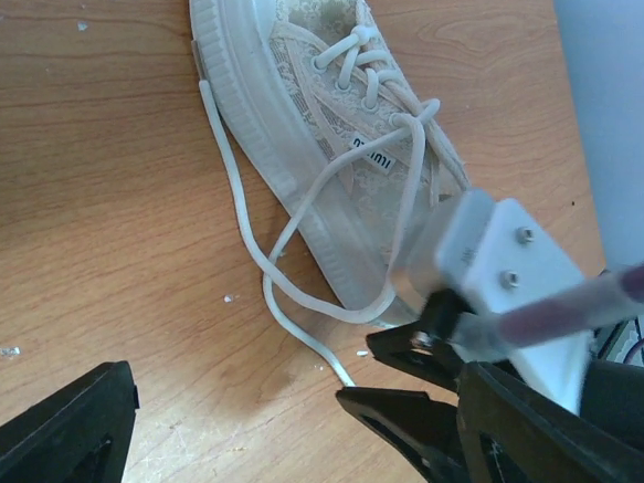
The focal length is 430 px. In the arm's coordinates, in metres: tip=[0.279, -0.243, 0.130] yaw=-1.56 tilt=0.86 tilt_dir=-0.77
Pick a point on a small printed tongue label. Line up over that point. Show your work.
Small printed tongue label: at (381, 159)
Going straight down, the gripper lands at: (123, 341)
Error right in the picture ≈ 0.097 m
Error up in the picture ≈ 0.085 m
Picture right, in the arm's axes = (cos(yaw), sin(yaw)) = (cos(-1.56), sin(-1.56)) = (0.011, -1.000)
Picture up, in the arm's axes = (-sin(yaw), cos(yaw)) = (1.000, 0.011)
Move = error right · picture right + error up · picture up = 0.097 · (0.011, -1.000) + 0.085 · (1.000, 0.011) = (0.086, -0.096) m
Goal = tip + move = (0.279, -0.243) + (0.086, -0.096) = (0.365, -0.339) m
Distance to move = √(0.086² + (-0.096)²) = 0.129 m
Already lined up (within 0.02 m)? 0.129 ≥ 0.02, so no
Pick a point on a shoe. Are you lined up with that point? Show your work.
Shoe: at (303, 79)
Going straight down, the gripper lands at: (123, 341)
Error right in the picture ≈ 0.059 m
Error up in the picture ≈ 0.120 m
Picture right, in the arm's axes = (cos(yaw), sin(yaw)) = (cos(-1.56), sin(-1.56)) = (0.011, -1.000)
Picture up, in the arm's axes = (-sin(yaw), cos(yaw)) = (1.000, 0.011)
Move = error right · picture right + error up · picture up = 0.059 · (0.011, -1.000) + 0.120 · (1.000, 0.011) = (0.121, -0.058) m
Goal = tip + move = (0.279, -0.243) + (0.121, -0.058) = (0.400, -0.301) m
Distance to move = √(0.121² + (-0.058)²) = 0.134 m
Lined up (within 0.02 m)? 0.134 ≥ 0.02, so no
